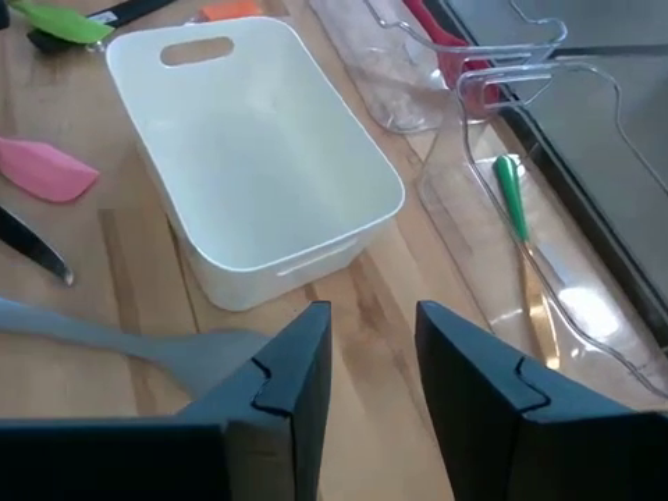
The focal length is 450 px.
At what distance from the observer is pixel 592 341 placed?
1.205ft

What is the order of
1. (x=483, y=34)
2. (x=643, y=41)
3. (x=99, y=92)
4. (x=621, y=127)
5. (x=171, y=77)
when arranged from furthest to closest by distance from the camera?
(x=643, y=41) > (x=621, y=127) > (x=483, y=34) > (x=99, y=92) > (x=171, y=77)

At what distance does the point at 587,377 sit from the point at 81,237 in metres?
0.390

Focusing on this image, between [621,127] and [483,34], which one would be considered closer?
[483,34]

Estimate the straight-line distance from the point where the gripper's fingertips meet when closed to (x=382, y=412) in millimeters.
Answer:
213

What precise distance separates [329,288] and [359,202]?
0.223 ft

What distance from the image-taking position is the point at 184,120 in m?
0.378

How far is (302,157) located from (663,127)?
2.387 metres

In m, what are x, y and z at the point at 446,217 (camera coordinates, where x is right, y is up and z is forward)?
(0.099, 0.029, 0.398)

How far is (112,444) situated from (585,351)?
0.401 m

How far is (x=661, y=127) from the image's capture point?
209.6 centimetres

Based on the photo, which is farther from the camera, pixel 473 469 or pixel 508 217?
pixel 508 217

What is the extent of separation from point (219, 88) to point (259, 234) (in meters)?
0.132

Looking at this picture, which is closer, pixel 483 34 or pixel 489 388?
pixel 489 388

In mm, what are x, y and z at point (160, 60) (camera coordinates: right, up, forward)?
(-127, 139, 331)

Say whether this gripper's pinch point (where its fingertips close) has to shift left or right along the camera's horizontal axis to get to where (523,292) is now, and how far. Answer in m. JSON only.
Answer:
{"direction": "right", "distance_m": 0.146}

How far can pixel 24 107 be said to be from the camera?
1.150ft

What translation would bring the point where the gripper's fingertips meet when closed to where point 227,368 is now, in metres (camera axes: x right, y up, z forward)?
(-0.080, -0.057, 0.181)

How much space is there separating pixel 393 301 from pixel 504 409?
0.929 ft

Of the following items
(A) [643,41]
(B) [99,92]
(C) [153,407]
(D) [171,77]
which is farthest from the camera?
(A) [643,41]

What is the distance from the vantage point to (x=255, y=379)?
6.8 centimetres

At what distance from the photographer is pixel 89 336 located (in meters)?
0.279

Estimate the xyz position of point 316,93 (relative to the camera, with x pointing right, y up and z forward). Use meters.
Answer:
(-0.013, 0.118, 0.342)

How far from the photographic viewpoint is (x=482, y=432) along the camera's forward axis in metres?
0.071

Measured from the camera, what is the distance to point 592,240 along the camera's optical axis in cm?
42.1

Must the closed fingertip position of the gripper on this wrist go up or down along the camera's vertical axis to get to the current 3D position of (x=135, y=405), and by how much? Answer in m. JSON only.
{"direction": "down", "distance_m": 0.074}

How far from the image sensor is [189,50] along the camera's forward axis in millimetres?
357
